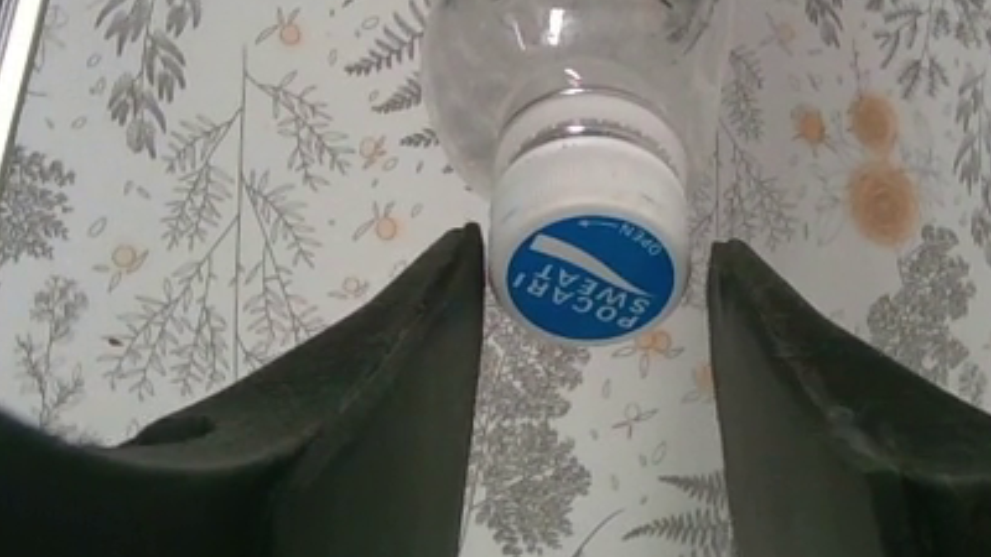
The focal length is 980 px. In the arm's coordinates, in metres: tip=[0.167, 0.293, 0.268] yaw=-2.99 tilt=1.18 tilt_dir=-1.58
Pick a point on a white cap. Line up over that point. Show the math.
White cap: pixel (588, 243)
Going straight down, the gripper lands at: (595, 259)
Gap right in the image ~ -0.006 m
Gap up in the image ~ 0.001 m
Image right, in the arm's axes = (cos(yaw), sin(yaw)) = (cos(-2.99), sin(-2.99)) = (-0.989, -0.151)
Image up, in the arm's axes = (-sin(yaw), cos(yaw)) = (0.151, -0.989)
Move = gap right * image right + gap up * image up = -0.006 * (-0.989, -0.151) + 0.001 * (0.151, -0.989) = (0.006, 0.000) m
New position = tip + move = (0.167, 0.293) + (0.006, 0.000) = (0.173, 0.293) m
Distance to move = sqrt(0.006**2 + 0.000**2) = 0.006 m
Lined up before moving (within 0.02 m)? 0.006 < 0.02, so yes
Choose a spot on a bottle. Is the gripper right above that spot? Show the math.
Bottle: pixel (583, 8)
Going straight down, the gripper lands at: (595, 259)
Gap right in the image ~ -0.003 m
Gap up in the image ~ 0.042 m
Image right, in the arm's axes = (cos(yaw), sin(yaw)) = (cos(-2.99), sin(-2.99)) = (-0.989, -0.151)
Image up, in the arm's axes = (-sin(yaw), cos(yaw)) = (0.151, -0.989)
Move = gap right * image right + gap up * image up = -0.003 * (-0.989, -0.151) + 0.042 * (0.151, -0.989) = (0.009, -0.041) m
New position = tip + move = (0.167, 0.293) + (0.009, -0.041) = (0.176, 0.252) m
Distance to move = sqrt(0.009**2 + (-0.041)**2) = 0.042 m
Lined up (within 0.02 m)? 0.042 >= 0.02, so no
